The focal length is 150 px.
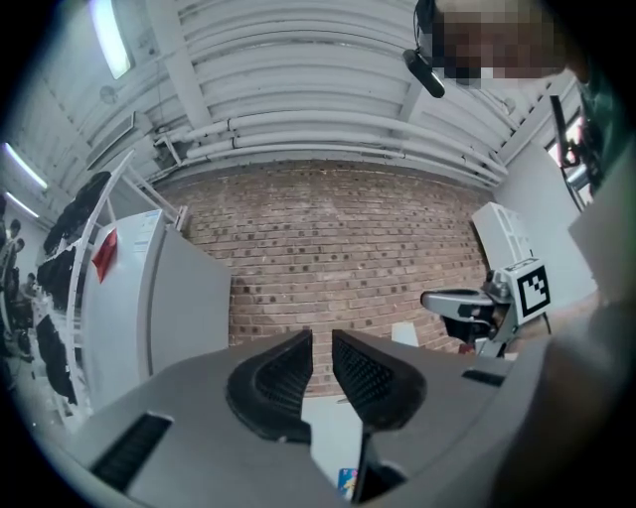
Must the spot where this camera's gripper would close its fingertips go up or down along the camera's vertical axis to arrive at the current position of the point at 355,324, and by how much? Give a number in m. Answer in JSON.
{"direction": "down", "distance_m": 0.359}

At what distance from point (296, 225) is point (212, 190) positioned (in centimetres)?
87.5

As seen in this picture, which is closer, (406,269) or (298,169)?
(406,269)

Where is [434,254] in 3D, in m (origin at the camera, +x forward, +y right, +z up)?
(0.997, 0.899, -0.003)

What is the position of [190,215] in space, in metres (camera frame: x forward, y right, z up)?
(1.001, -1.080, 0.322)

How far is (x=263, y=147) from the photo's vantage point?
1046mm

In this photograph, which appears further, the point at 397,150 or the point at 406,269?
the point at 397,150

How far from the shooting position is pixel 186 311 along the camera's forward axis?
1.358 ft

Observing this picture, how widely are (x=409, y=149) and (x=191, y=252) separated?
1.80 metres

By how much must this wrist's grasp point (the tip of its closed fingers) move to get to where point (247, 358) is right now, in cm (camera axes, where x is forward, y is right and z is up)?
(-5.3, -4.1, 0.5)

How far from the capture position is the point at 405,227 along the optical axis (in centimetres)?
106.2

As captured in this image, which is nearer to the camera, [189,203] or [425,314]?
[425,314]

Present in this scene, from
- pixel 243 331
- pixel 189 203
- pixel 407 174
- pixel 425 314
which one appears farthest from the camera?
pixel 407 174

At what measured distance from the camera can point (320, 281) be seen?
886 millimetres

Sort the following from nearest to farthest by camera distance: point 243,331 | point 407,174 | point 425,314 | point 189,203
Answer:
point 243,331
point 425,314
point 189,203
point 407,174

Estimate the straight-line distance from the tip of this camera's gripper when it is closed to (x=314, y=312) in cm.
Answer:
76.5

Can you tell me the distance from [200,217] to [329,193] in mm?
1061

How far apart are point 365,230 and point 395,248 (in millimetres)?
249

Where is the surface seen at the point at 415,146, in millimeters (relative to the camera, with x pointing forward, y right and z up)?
(1107, 930, 1045)

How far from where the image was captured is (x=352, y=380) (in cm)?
7.7

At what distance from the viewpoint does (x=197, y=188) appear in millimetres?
1111

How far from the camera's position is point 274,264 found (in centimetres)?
90.6

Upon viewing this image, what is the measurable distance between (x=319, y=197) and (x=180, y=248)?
0.94m

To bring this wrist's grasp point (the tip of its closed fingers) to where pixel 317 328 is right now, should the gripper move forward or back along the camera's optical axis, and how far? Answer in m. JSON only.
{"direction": "forward", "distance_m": 0.678}

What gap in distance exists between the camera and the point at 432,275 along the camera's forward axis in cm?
93.6

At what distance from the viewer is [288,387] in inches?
2.76

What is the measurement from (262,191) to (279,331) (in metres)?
1.02
